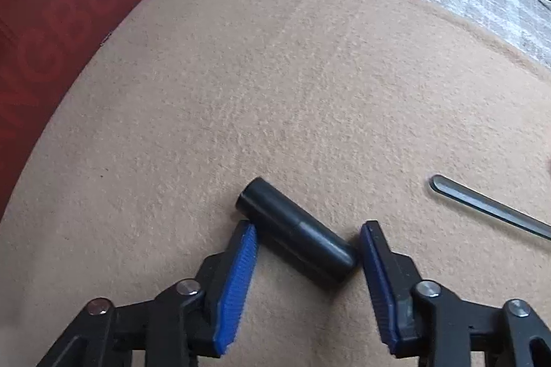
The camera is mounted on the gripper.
- If the black cylinder seen at (296,230) is tapped gently on its left side as the camera sees it, so it shifts a bit, are the metal spoon seen at (533,227) and the black cylinder seen at (296,230) further apart or closer together afterwards?
= closer together
- If the black cylinder seen at (296,230) and the metal spoon seen at (533,227) swapped places, on which side of the metal spoon seen at (533,227) would the black cylinder seen at (296,230) then be in the image, left or right?
= right
